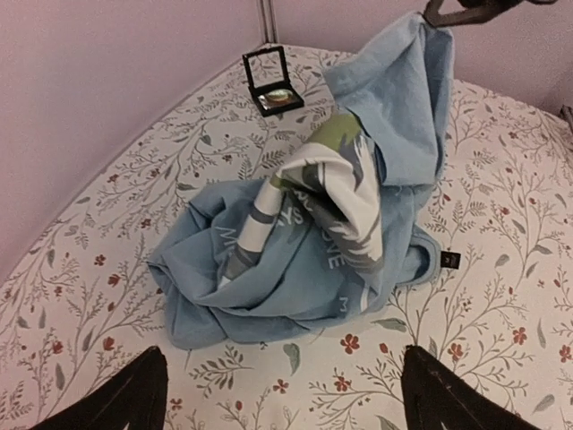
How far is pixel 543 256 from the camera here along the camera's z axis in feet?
0.837

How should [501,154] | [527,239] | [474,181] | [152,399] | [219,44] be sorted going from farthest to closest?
[219,44], [501,154], [474,181], [527,239], [152,399]

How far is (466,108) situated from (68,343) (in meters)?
0.653

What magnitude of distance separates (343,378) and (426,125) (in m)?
0.213

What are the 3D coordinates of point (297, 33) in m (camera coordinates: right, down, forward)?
(0.035, -0.444, 0.678)

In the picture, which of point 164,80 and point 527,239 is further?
point 164,80

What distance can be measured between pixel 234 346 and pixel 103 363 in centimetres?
13.8

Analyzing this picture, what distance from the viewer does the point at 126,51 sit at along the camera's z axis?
40.4 cm

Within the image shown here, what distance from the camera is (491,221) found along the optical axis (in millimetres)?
294

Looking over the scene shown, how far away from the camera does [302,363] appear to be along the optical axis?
23.1 centimetres

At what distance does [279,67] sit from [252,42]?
24.4 centimetres

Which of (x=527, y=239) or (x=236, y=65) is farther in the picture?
(x=236, y=65)

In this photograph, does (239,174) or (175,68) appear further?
(175,68)

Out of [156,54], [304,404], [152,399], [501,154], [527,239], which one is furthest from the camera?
[156,54]

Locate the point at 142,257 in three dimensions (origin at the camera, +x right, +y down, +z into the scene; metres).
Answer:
(-0.158, 0.052, 0.314)

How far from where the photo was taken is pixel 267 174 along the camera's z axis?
375mm

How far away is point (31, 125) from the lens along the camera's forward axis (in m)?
0.312

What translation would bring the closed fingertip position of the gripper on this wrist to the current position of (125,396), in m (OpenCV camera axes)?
(-0.043, -0.002, -0.030)

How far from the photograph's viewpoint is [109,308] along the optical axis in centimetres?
27.7

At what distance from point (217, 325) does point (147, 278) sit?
10.6 cm

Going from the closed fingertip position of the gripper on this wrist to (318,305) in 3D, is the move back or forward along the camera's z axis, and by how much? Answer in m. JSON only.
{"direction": "forward", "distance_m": 0.128}

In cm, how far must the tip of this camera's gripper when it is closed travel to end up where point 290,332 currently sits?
16.1

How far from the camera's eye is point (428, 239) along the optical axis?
246mm

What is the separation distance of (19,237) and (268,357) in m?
0.403

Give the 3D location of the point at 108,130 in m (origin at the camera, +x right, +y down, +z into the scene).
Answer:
(-0.287, -0.132, 0.434)

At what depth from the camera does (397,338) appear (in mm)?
234

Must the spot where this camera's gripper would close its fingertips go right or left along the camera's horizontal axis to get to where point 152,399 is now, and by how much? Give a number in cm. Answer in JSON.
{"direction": "left", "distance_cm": 4.3}
